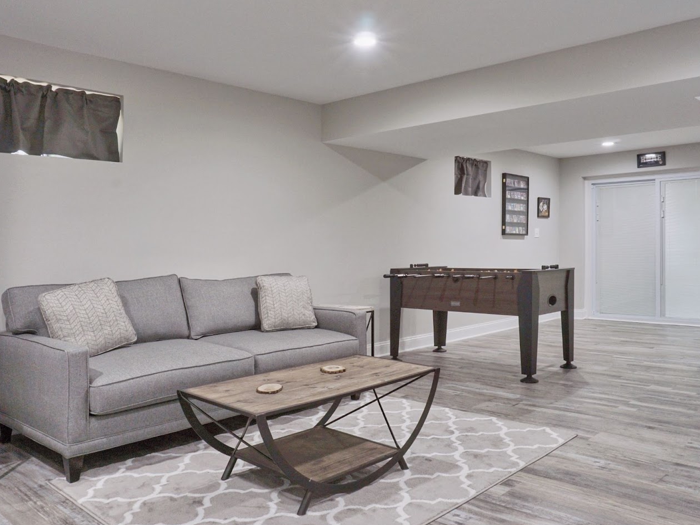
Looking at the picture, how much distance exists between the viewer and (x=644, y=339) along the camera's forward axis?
6.67 m

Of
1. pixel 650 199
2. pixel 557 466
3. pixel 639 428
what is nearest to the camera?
pixel 557 466

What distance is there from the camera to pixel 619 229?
8404 millimetres

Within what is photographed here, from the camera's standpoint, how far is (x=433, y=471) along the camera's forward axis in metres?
2.73

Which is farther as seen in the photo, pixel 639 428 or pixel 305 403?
pixel 639 428

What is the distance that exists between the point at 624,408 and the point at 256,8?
3.38 m

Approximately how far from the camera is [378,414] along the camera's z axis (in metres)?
3.69

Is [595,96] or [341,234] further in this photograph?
[341,234]

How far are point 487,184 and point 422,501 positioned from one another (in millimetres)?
5420

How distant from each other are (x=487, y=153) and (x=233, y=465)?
17.8 ft

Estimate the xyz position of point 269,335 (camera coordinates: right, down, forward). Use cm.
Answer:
(-55, 50, 390)

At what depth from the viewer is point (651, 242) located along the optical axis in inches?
317

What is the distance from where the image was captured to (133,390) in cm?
279

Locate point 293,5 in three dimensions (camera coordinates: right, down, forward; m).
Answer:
(-0.30, -1.37, 3.04)

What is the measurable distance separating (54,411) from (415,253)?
13.8ft

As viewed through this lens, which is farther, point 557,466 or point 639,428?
point 639,428

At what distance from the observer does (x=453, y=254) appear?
6.74m

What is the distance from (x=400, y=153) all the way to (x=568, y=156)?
3.90 metres

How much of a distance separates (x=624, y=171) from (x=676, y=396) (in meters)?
4.92

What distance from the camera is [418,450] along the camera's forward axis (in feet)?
9.92

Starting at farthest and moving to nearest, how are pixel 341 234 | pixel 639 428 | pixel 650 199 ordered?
pixel 650 199
pixel 341 234
pixel 639 428

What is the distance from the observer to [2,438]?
127 inches

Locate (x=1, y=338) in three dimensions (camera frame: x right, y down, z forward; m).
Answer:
(-1.88, 0.41, 3.09)
